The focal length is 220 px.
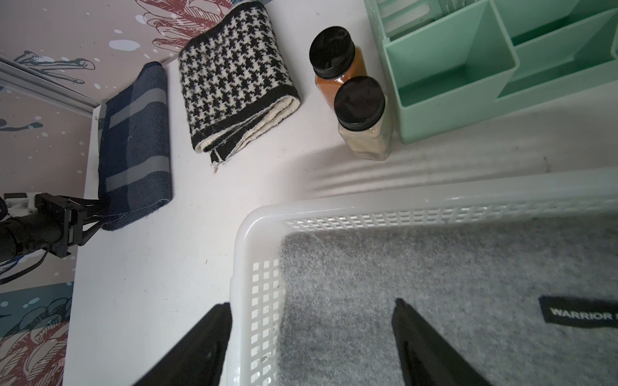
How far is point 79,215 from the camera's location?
0.383m

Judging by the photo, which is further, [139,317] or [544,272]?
[139,317]

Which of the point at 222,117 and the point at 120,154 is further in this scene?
the point at 120,154

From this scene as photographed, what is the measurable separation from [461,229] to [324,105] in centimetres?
22.8

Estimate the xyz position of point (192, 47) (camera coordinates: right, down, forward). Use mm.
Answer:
(-208, -239, 384)

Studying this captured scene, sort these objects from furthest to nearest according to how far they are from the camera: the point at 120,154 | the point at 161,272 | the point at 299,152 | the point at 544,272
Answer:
the point at 120,154 > the point at 161,272 > the point at 299,152 > the point at 544,272

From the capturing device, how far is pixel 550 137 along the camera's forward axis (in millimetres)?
213

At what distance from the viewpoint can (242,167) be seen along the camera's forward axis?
360mm

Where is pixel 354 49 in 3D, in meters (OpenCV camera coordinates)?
(0.044, -0.127, 0.208)

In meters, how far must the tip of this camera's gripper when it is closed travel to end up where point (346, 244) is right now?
0.122

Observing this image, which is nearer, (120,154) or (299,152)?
(299,152)

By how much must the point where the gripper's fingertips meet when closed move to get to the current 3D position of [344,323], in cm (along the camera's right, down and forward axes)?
(3.3, 6.7, 11.0)

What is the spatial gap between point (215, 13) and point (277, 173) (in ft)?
1.244

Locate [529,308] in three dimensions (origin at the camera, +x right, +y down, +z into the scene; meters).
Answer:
(0.155, 0.077, 0.152)

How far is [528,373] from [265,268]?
0.216 meters

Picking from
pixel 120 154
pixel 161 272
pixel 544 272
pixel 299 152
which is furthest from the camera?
pixel 120 154

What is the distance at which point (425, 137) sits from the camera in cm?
25.2

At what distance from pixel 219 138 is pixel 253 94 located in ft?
0.275

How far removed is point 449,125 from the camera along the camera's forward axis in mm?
231

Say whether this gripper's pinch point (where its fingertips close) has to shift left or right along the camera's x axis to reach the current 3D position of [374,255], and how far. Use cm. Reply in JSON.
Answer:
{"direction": "right", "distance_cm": 5.9}

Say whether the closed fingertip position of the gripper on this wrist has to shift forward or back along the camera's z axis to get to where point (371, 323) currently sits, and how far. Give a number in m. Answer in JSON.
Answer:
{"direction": "forward", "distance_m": 0.102}

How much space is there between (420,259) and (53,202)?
0.558 metres

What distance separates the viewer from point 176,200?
41.1cm

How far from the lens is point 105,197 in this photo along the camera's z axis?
46.3 centimetres

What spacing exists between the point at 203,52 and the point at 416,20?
1.107 feet

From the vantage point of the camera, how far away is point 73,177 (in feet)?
1.904

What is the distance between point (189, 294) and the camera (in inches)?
14.31
